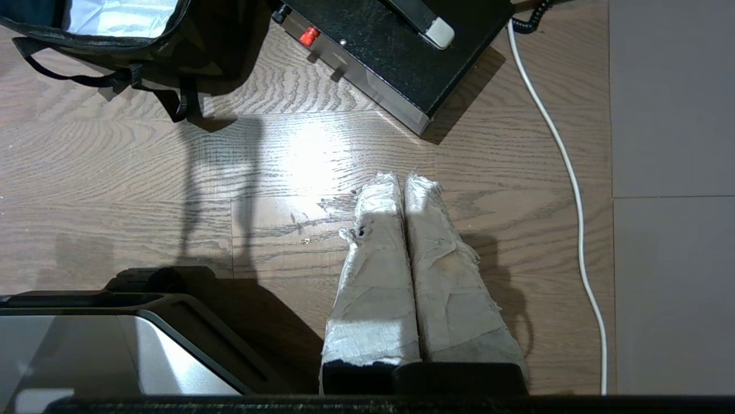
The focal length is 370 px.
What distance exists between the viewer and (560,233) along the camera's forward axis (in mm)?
567

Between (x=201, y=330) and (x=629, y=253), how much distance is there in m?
0.597

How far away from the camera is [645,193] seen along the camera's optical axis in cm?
55.3

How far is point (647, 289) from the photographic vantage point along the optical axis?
1.837 ft

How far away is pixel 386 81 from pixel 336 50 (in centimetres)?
8.1

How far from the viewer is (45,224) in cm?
60.1

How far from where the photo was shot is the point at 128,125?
0.592 meters

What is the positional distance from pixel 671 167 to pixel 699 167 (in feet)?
0.114

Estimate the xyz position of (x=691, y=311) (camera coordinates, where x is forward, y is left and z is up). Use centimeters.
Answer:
(55.0, -48.3, -15.4)

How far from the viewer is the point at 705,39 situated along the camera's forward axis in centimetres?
54.1

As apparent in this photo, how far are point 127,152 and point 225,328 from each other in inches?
14.74

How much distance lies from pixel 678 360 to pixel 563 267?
0.228m

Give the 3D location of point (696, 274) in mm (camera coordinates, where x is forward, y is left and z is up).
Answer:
(543, -484, -97)

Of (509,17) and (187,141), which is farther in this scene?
(187,141)

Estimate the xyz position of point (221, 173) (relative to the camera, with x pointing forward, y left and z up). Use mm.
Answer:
(588, 234, 56)

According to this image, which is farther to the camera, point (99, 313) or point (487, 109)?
point (487, 109)

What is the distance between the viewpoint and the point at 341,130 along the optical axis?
0.581 m

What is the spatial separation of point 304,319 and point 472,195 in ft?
1.076

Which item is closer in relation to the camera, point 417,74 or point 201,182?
point 417,74

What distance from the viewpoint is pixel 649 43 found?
1.790 feet

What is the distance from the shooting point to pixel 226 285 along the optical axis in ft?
1.938
